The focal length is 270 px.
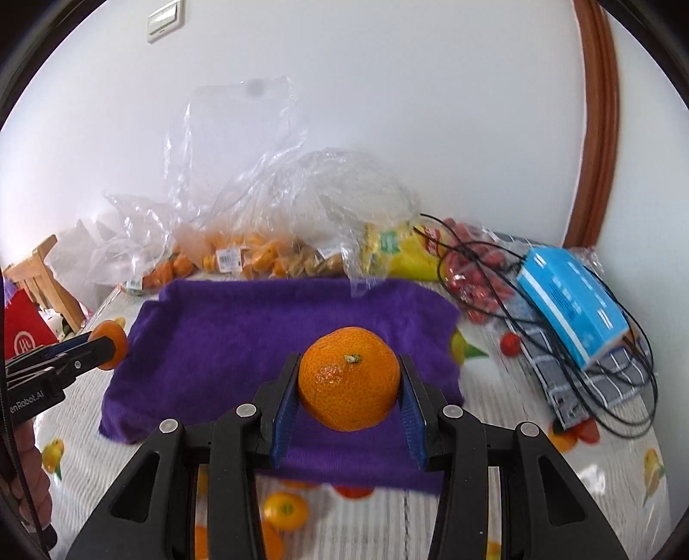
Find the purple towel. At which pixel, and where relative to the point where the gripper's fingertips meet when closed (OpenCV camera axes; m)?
[267, 327], offset (-0.100, 0.005, 0.176)

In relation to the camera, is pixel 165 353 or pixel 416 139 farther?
pixel 416 139

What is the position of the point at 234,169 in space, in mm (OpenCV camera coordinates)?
(-126, -134, 247)

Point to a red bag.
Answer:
(21,331)

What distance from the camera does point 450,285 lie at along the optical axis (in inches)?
12.26

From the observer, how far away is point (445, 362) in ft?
0.71

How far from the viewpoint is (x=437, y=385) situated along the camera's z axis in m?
0.19

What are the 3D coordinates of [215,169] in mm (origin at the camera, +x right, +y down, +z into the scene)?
(-146, -135, 240)

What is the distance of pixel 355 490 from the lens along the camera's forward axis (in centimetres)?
16.5

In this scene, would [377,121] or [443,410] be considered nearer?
[443,410]

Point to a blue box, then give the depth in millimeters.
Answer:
(572, 301), 216 millimeters

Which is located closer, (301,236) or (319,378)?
(319,378)

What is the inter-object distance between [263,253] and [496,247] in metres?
0.34

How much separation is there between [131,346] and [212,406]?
0.438ft

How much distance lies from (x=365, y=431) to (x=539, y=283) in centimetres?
26.5

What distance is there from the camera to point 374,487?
16.6 cm

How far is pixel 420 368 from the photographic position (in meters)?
0.22

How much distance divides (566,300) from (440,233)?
21.8cm

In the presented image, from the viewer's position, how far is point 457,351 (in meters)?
0.26

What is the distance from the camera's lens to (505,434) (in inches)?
2.58
